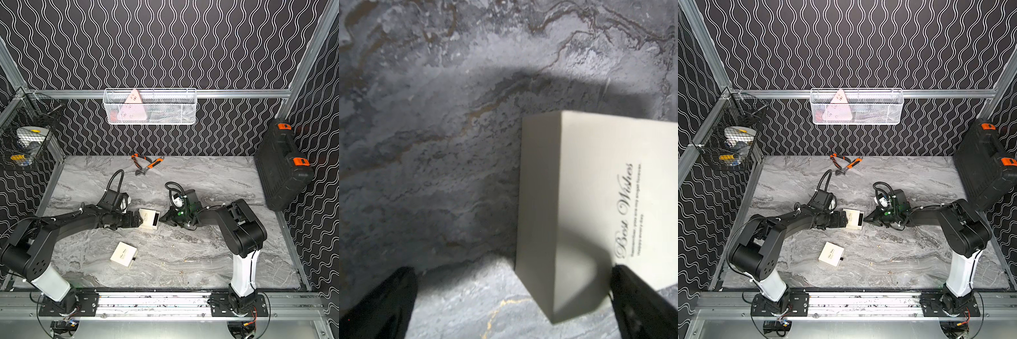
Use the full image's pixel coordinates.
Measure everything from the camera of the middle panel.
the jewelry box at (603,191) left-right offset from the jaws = 1.4in right
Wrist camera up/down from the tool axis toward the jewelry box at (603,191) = up
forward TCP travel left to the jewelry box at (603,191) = 0.3in
